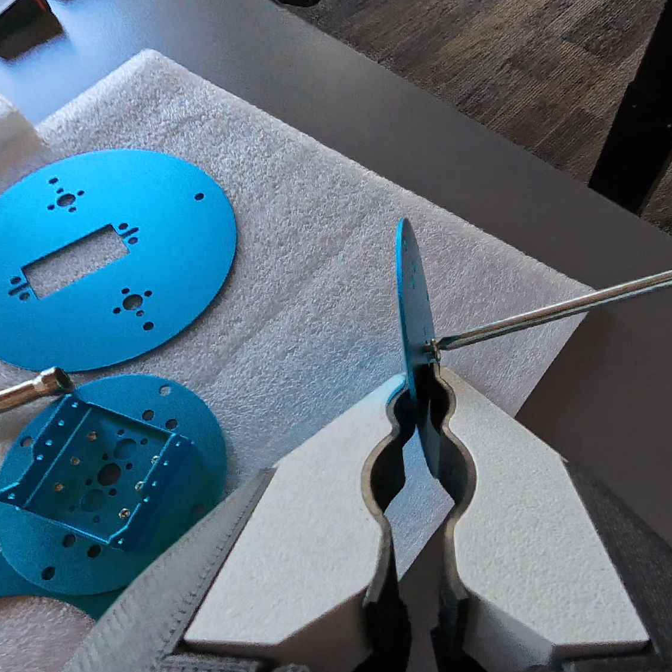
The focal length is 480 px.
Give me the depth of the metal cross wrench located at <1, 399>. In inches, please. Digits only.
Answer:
8.1
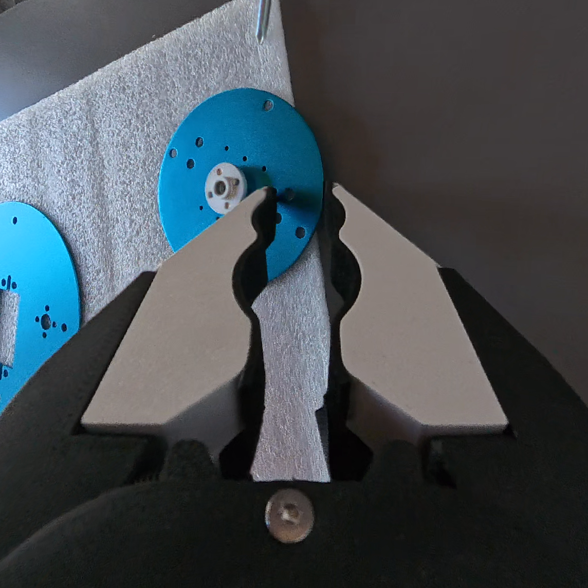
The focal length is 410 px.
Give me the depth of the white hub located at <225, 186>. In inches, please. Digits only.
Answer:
6.3
